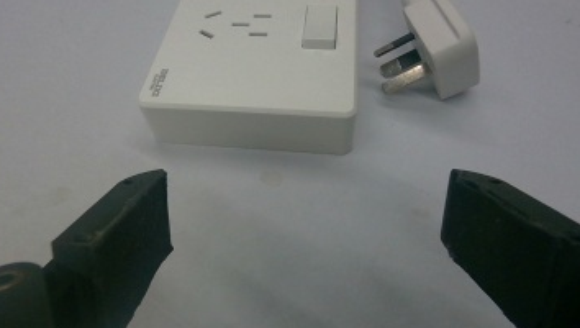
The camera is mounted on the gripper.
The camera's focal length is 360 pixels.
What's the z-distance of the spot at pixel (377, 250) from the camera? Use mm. ~129 mm.
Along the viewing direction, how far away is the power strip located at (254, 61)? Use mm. ~147 mm.
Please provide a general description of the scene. A white socket unit with several slots and a rocker switch lies on a pale surface, and a white plug with metal prongs lies to its right. Two dark gripper fingers extend into the view from the lower left and lower right.
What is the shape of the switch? The switch is rectangular.
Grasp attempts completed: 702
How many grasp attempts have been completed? A total of 702 grasp attempts have been completed.
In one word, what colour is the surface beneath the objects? White
